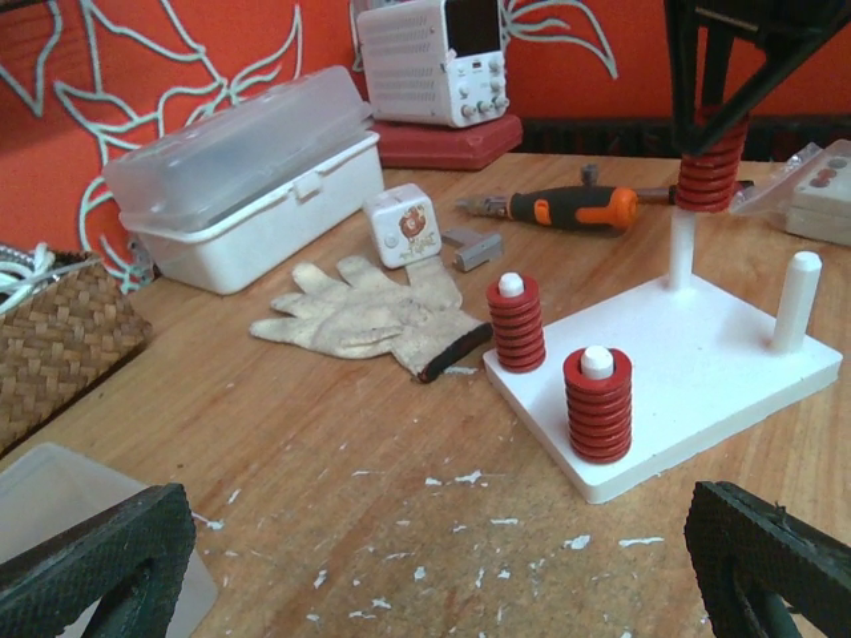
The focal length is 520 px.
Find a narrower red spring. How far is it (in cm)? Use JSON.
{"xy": [708, 176], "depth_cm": 27.5}
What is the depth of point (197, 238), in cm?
46.1
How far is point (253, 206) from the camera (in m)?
0.493
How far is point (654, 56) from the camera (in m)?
0.592
